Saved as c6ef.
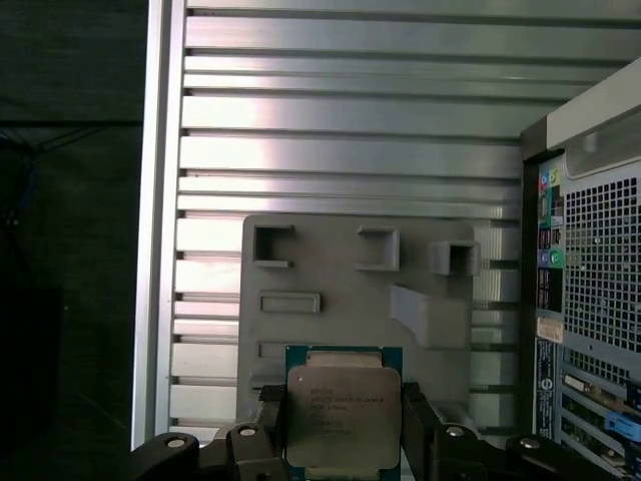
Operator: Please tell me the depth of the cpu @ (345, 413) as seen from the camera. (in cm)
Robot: 14.8 cm.
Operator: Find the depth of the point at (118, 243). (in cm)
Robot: 123.9 cm.
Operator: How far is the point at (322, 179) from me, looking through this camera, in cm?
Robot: 38.4 cm.
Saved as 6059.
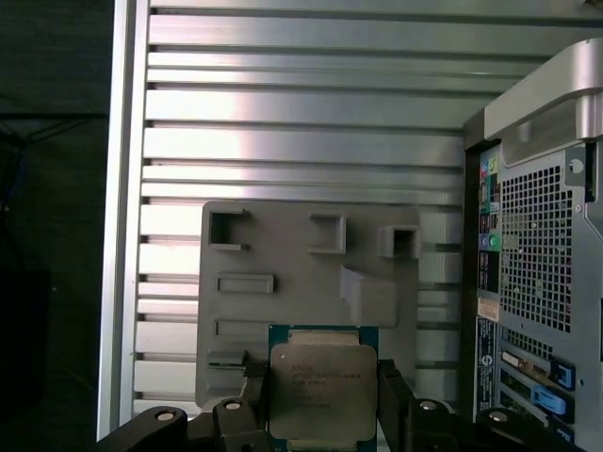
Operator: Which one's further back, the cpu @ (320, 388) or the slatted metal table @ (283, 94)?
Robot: The slatted metal table.
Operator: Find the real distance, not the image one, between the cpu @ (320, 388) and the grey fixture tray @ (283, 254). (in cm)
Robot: 23.0 cm.
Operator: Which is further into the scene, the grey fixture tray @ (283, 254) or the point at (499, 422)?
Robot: The grey fixture tray @ (283, 254).
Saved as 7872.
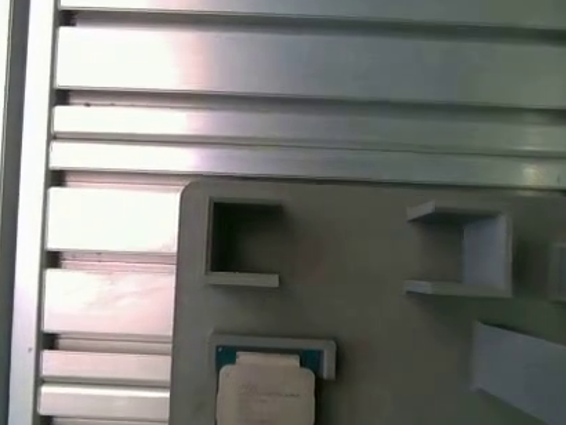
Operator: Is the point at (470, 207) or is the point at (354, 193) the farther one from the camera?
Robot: The point at (354, 193).
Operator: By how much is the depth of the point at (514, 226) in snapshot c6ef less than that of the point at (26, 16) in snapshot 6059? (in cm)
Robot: 89.6 cm.
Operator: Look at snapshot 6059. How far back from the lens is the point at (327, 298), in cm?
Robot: 37.2 cm.
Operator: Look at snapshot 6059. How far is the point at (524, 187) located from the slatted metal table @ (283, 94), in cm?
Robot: 24.0 cm.
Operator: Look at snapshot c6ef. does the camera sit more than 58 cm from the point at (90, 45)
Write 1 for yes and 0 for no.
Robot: 1
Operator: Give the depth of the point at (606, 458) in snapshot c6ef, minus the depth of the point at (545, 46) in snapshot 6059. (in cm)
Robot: -9.6 cm.
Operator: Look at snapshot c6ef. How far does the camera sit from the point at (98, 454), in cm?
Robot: 120.9 cm.
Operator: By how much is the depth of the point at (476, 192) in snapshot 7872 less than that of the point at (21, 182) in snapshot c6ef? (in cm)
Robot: 88.7 cm.
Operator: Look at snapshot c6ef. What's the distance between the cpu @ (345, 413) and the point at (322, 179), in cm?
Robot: 26.8 cm.
